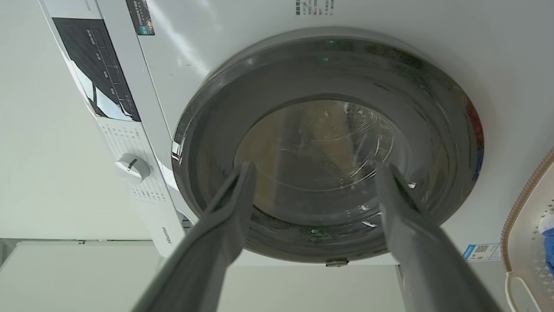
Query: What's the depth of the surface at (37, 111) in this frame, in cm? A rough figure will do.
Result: 123 cm
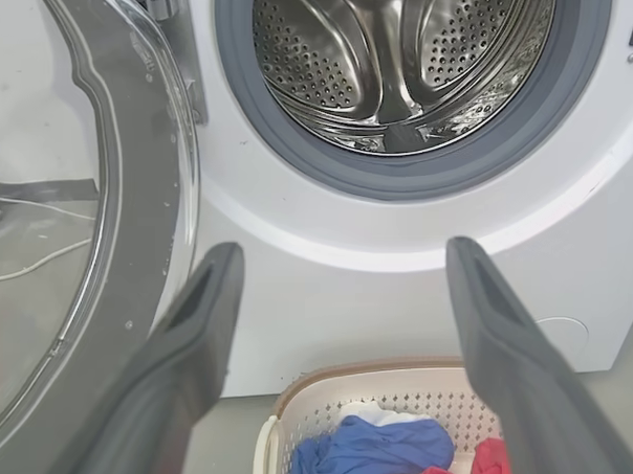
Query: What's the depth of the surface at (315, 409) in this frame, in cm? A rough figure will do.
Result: 57 cm
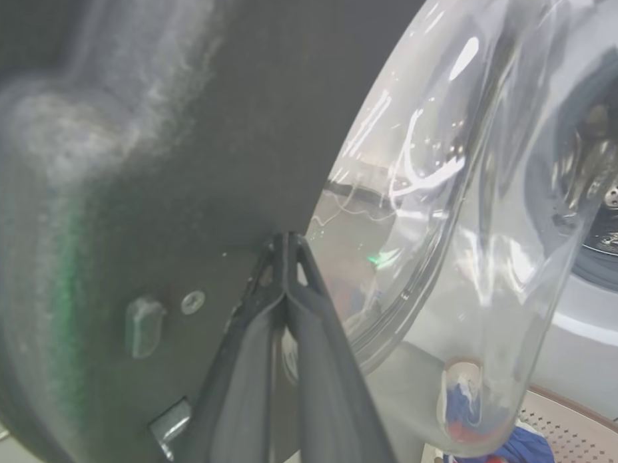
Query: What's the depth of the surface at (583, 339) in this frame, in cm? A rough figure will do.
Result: 49 cm
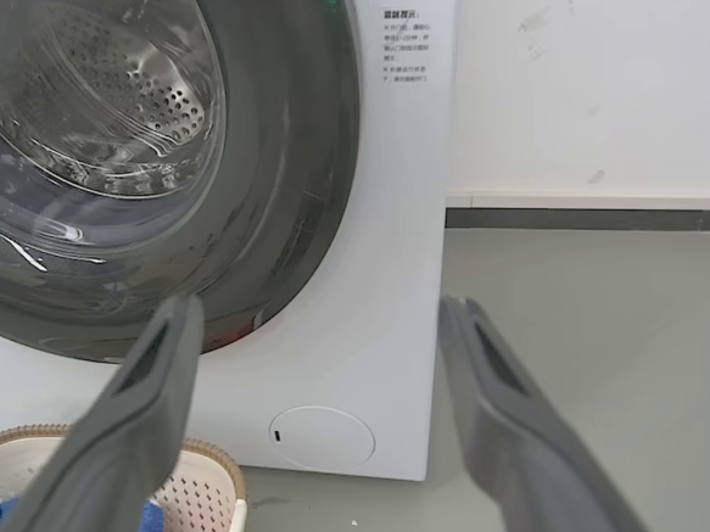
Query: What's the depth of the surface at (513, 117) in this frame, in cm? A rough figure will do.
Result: 103 cm
